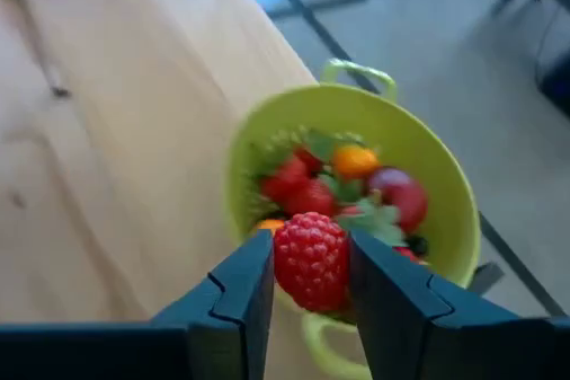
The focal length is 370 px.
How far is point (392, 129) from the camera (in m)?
0.25
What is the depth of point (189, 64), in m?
0.31
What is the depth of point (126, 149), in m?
0.26
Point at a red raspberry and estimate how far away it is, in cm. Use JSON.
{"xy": [310, 239], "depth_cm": 9.9}
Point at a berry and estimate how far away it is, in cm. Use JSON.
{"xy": [312, 200], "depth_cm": 20.8}
